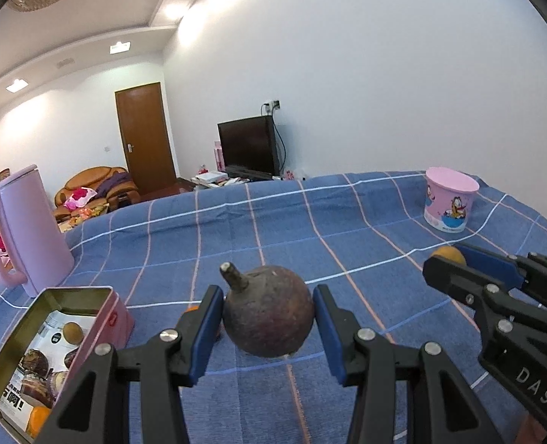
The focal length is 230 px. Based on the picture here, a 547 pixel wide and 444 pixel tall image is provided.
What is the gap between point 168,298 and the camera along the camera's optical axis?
23.9 cm

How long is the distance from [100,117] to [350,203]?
4.375 meters

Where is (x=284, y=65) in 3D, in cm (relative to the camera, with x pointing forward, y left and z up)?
(133.7, -8.5, 108.2)

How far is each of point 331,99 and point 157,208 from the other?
1200 millimetres

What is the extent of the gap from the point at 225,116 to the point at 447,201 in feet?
7.547

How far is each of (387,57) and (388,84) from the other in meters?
0.144

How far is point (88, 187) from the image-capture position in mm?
2701

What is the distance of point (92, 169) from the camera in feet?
9.395

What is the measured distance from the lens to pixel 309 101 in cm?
132.2

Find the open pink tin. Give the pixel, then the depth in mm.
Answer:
(116, 313), 176 mm

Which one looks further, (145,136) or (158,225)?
(145,136)

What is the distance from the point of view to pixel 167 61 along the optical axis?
3041mm

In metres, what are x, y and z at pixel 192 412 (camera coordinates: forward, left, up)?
(0.119, 0.058, -0.138)

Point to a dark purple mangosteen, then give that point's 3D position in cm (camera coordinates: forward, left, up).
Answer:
[268, 313], at (9.5, 0.2, -4.0)

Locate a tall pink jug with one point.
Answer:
(27, 233)

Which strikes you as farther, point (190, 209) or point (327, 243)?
point (190, 209)

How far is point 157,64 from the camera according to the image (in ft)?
10.594

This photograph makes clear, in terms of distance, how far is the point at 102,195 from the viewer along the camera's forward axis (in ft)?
8.626

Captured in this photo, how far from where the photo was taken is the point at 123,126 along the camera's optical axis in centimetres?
322.0

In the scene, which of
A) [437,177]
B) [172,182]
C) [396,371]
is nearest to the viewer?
[396,371]
